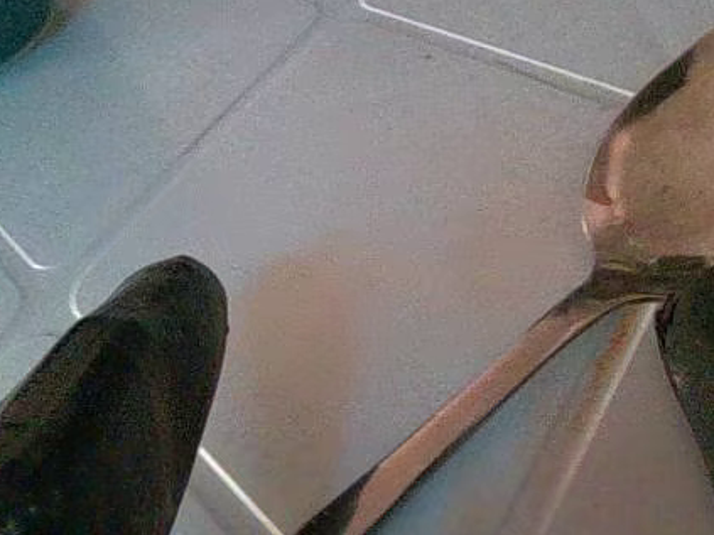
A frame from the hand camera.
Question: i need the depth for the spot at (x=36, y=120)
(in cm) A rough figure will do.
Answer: about 19 cm

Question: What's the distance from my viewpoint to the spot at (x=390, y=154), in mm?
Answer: about 143 mm

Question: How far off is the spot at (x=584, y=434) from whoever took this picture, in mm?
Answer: about 99 mm

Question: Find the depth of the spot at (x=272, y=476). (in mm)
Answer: about 106 mm

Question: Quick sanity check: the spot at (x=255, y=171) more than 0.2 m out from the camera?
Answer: no

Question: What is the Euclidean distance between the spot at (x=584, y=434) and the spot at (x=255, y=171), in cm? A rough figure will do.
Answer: about 9 cm

